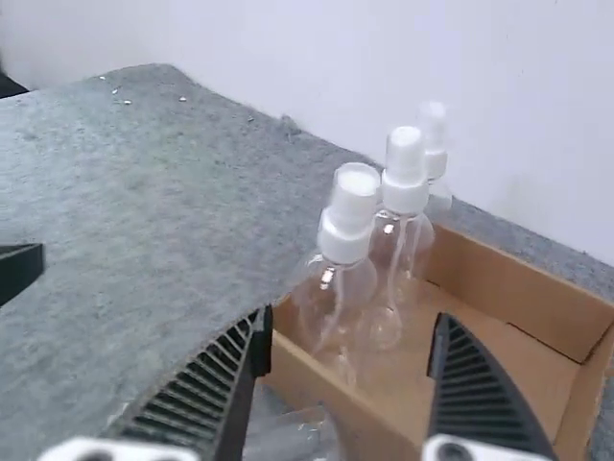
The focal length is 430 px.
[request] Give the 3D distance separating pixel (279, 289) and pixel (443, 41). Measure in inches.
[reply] Estimated: 9.8 inches.
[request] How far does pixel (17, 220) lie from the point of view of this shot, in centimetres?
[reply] Pixel (17, 220) sits about 34.9 centimetres away.
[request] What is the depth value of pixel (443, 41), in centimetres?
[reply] Roughly 36.6 centimetres.
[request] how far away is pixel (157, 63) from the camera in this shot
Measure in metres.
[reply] About 0.633 metres.
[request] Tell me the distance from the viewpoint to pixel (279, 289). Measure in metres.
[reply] Its depth is about 0.314 metres.
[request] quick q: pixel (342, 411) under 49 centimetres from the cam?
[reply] yes
